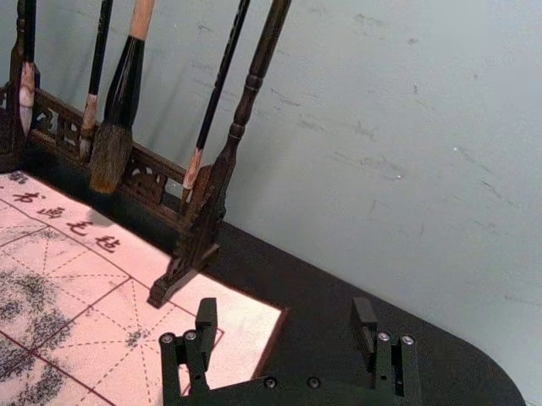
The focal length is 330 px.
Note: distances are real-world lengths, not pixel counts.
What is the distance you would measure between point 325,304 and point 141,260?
203 millimetres

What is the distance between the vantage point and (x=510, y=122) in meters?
0.33

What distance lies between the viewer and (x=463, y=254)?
1.242 feet

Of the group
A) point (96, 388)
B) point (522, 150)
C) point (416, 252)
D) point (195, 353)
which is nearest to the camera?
point (195, 353)

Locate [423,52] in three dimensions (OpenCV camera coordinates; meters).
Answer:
(0.155, -0.151, 0.330)

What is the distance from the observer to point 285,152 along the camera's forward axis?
0.40 m

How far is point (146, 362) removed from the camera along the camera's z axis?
0.24m

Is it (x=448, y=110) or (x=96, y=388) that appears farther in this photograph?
(x=448, y=110)

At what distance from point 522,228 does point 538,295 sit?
8.4 cm

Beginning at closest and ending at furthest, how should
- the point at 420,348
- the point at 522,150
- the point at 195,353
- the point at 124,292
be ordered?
1. the point at 195,353
2. the point at 124,292
3. the point at 522,150
4. the point at 420,348

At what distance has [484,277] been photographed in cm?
38.0

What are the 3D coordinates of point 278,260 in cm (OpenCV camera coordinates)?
(1.2, 7.2, 41.7)

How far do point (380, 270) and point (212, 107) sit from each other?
28.6 centimetres

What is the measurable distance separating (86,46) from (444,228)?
0.50m

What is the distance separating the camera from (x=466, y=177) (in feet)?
1.16

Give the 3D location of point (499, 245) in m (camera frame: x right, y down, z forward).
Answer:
(0.254, 0.047, 0.365)

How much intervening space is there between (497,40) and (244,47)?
254 millimetres

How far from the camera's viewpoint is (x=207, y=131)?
0.27m

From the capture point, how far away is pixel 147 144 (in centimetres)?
45.3

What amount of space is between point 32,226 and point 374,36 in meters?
0.39

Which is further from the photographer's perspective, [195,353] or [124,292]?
[124,292]

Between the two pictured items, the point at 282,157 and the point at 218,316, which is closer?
the point at 218,316

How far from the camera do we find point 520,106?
0.32m
